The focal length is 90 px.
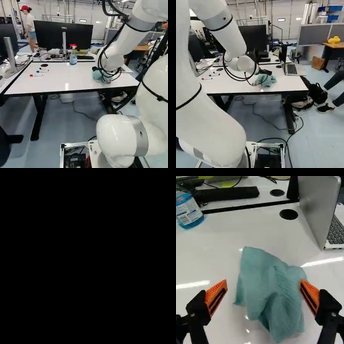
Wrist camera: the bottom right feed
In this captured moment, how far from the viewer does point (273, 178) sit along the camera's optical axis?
66.6 cm

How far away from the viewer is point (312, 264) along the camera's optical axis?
0.972 ft

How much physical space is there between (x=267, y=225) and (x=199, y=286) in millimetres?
344

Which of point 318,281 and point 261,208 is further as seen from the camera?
point 261,208

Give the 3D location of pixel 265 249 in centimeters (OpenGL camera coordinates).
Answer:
(1.9, 4.0, -33.6)

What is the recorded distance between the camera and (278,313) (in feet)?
0.58

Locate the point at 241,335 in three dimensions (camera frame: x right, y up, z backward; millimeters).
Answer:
(-42, -172, -203)

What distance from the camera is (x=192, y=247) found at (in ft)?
1.15

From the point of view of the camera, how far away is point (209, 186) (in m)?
0.62

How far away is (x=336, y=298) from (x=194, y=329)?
0.31 meters

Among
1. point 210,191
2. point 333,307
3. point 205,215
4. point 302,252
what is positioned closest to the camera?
point 333,307

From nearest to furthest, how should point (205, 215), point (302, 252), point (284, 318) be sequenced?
point (284, 318)
point (302, 252)
point (205, 215)

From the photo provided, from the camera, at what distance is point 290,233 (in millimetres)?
376

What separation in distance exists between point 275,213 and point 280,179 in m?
0.42

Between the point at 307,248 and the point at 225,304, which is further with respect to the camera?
the point at 307,248

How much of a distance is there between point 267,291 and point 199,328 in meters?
0.12

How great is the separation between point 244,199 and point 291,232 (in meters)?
0.35

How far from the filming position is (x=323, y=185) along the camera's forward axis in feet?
0.68

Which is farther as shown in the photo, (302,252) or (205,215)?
(205,215)

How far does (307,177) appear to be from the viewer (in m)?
0.28

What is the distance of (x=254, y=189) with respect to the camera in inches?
21.05

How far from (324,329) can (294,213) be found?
0.48 metres

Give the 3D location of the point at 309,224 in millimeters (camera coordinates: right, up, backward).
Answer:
(211, 154, -390)
